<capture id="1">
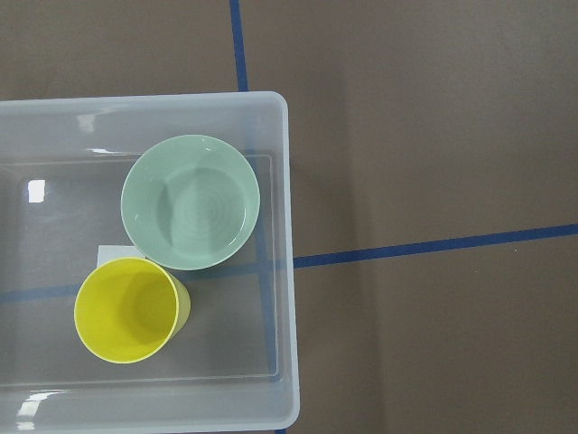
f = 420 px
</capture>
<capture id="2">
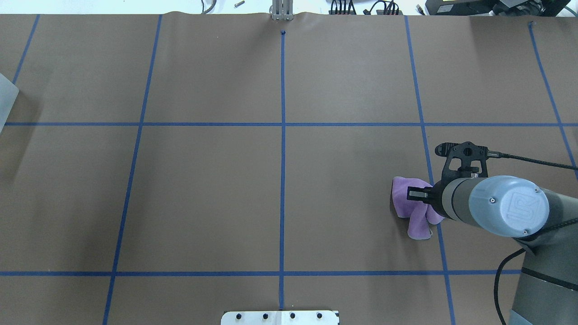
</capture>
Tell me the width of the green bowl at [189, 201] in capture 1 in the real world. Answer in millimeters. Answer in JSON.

{"result_mm": 123}

